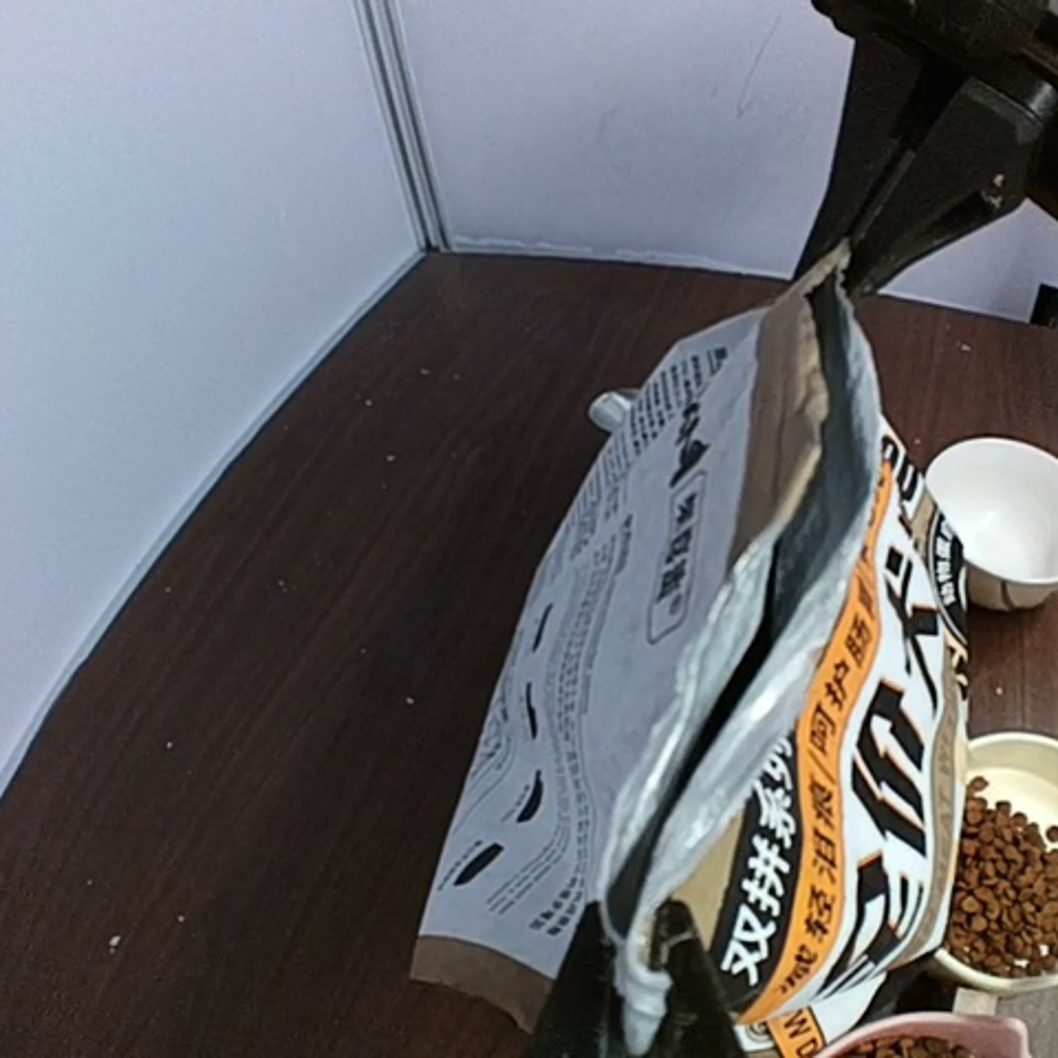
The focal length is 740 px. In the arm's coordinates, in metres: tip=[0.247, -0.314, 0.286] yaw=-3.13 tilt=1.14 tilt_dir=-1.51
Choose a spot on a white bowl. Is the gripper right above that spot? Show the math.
White bowl: at (1028, 519)
Going straight down, the gripper lands at: (634, 936)
Error right in the picture: about 0.235 m
Error up in the picture: about 0.285 m
Picture right, in the arm's axes = (cos(yaw), sin(yaw)) = (cos(-3.13), sin(-3.13)) = (-1.000, -0.012)
Picture up, in the arm's axes = (-sin(yaw), cos(yaw)) = (0.012, -1.000)
Move = error right * picture right + error up * picture up = 0.235 * (-1.000, -0.012) + 0.285 * (0.012, -1.000) = (-0.232, -0.288) m
New position = tip + move = (0.247, -0.314) + (-0.232, -0.288) = (0.015, -0.602) m
Distance to move = sqrt((-0.232)^2 + (-0.288)^2) = 0.370 m
Lined up (within 0.02 m)? 0.370 >= 0.02, so no
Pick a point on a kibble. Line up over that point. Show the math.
Kibble: at (1017, 915)
Going straight down, the gripper lands at: (634, 936)
Error right in the picture: about 0.152 m
Error up in the picture: about 0.038 m
Picture right, in the arm's axes = (cos(yaw), sin(yaw)) = (cos(-3.13), sin(-3.13)) = (-1.000, -0.012)
Picture up, in the arm's axes = (-sin(yaw), cos(yaw)) = (0.012, -1.000)
Move = error right * picture right + error up * picture up = 0.152 * (-1.000, -0.012) + 0.038 * (0.012, -1.000) = (-0.152, -0.040) m
New position = tip + move = (0.247, -0.314) + (-0.152, -0.040) = (0.095, -0.354) m
Distance to move = sqrt((-0.152)^2 + (-0.040)^2) = 0.157 m
Lined up before the move (within 0.02 m)? 0.157 >= 0.02, so no
